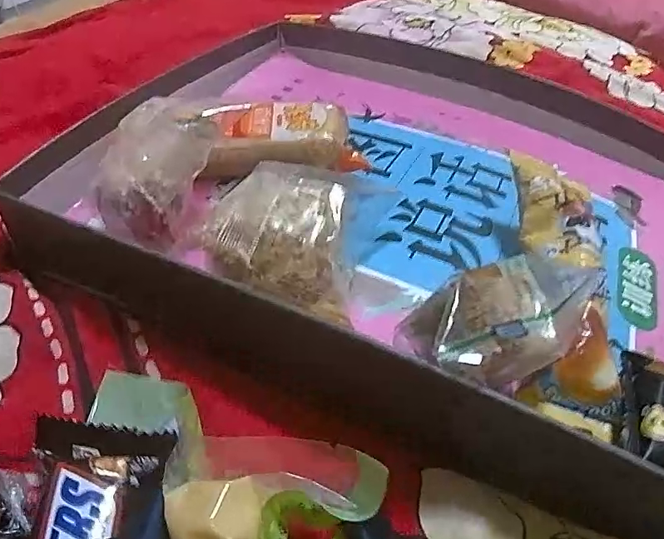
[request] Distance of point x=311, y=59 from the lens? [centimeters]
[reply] 31.7
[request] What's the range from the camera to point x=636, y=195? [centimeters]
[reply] 23.8
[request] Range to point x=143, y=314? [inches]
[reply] 6.0
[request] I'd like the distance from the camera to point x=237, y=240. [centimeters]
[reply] 14.8
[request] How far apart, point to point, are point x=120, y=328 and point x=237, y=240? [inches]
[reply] 1.8
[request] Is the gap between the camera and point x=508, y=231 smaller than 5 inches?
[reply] no
